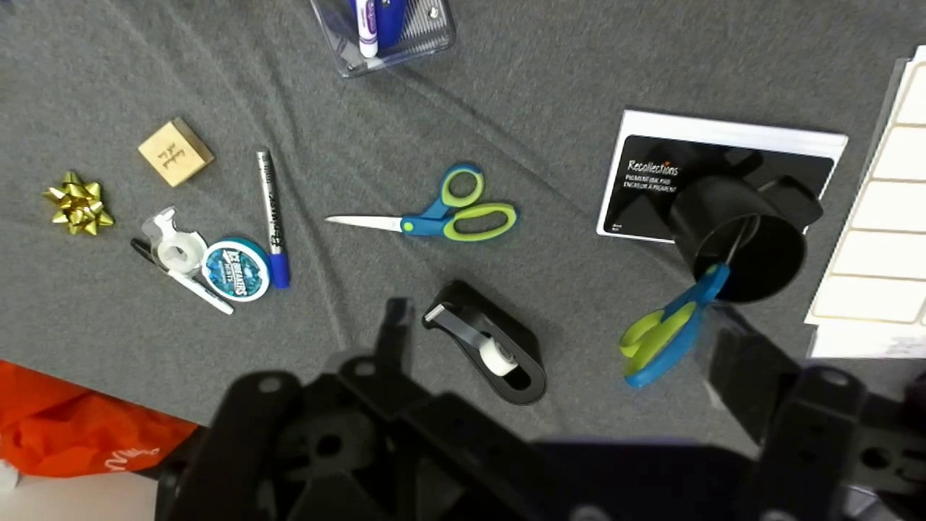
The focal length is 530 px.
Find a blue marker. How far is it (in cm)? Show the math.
Location: (273, 216)
Endpoints: (265, 150), (282, 288)
Size in the image = sqrt((282 - 265)^2 + (288 - 150)^2) = 139 px
Physical size: about 15.9 cm
Depth = focal length * physical size / size in the image = 530 * 15.9 / 139 = 60.6 cm
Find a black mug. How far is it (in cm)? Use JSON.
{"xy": [723, 224], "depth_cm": 40.8}
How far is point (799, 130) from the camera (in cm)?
47.5
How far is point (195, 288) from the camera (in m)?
0.63
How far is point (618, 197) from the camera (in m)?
0.52
